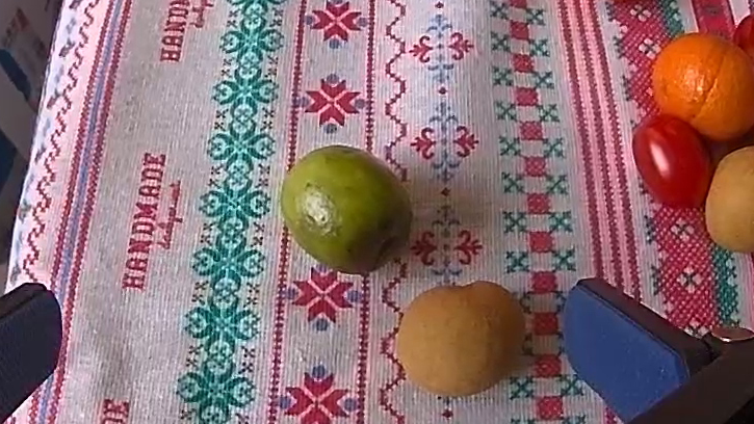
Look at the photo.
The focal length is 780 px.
Shifting my gaze from the brown kiwi to the green fruit seen at (343, 208) in this shot, do my eyes move right or left?
a. left b. right
Answer:
a. left
Suppose the green fruit seen at (343, 208) got nudged directly toward the brown kiwi. Would it move to the left or right in the image?
a. left b. right
Answer:
b. right
